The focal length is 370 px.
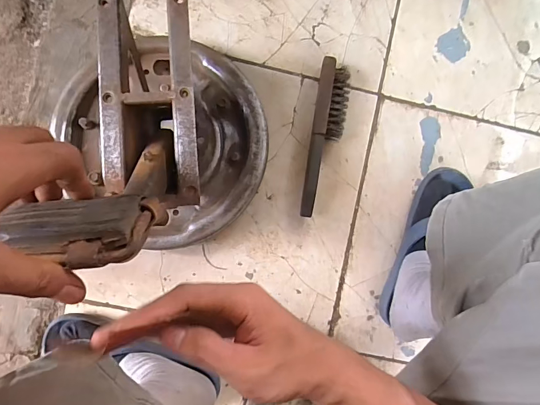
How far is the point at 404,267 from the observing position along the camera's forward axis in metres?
0.52

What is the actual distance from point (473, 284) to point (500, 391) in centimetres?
9.8

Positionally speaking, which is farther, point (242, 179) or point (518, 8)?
point (518, 8)

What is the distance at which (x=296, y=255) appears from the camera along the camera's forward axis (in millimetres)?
575

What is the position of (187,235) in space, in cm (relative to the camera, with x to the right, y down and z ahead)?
(-11.4, 4.5, 51.7)

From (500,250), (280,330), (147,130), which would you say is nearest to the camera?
(280,330)

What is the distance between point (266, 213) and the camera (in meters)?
0.57

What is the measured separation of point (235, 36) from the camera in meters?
0.57

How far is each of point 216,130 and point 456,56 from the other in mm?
390

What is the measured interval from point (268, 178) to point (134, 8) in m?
0.33

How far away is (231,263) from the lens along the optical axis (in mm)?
567

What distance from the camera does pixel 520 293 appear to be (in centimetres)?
25.3

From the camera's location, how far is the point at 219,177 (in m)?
0.54

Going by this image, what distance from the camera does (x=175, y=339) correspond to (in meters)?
0.22

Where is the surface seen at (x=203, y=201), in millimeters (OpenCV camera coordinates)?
(-96, -1, 537)

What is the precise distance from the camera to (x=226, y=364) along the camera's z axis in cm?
21.8

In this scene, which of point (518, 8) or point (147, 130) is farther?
point (518, 8)

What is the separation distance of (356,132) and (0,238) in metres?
0.49

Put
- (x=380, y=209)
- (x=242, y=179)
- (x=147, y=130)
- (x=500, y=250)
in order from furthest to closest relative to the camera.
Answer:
(x=380, y=209) → (x=242, y=179) → (x=147, y=130) → (x=500, y=250)

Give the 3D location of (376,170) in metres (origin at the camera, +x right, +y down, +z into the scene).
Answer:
(0.167, -0.051, 0.584)

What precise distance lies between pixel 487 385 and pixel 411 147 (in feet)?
1.26

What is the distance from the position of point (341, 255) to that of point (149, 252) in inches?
11.49

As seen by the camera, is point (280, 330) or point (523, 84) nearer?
point (280, 330)
